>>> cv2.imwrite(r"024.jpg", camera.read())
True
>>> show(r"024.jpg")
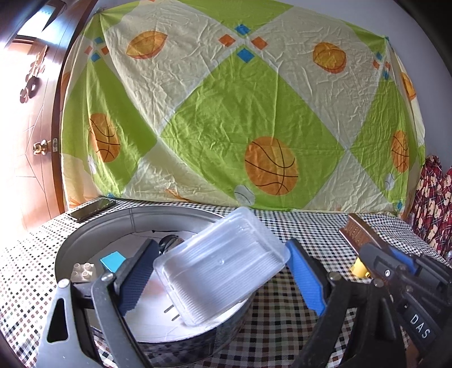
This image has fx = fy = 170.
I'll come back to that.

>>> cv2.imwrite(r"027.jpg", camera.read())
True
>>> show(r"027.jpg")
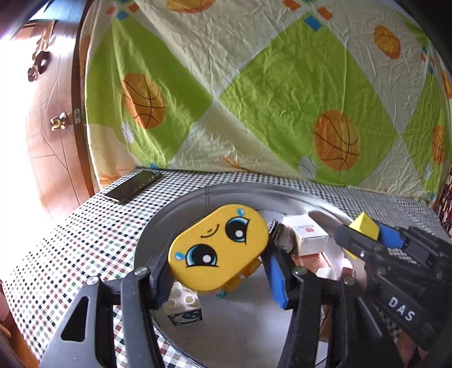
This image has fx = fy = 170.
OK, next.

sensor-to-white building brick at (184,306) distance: 0.117 meters
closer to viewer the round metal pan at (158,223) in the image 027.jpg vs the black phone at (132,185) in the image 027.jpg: The round metal pan
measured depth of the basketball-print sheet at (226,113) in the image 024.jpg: 0.402 meters
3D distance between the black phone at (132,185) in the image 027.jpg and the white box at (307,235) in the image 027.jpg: 0.384 meters
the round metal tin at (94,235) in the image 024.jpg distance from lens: 0.228 meters
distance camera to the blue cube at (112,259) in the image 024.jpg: 0.188 meters
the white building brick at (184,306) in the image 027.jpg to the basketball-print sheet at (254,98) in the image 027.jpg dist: 0.396 meters
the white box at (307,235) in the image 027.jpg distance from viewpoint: 0.190 meters
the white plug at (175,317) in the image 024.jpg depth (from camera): 0.153 meters
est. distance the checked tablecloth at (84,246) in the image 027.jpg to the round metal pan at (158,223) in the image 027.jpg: 0.157 meters
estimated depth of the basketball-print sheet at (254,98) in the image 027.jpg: 0.346 meters
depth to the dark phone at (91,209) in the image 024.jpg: 0.396 meters
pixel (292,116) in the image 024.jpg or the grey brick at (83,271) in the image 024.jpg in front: The grey brick at (83,271) in the image 024.jpg
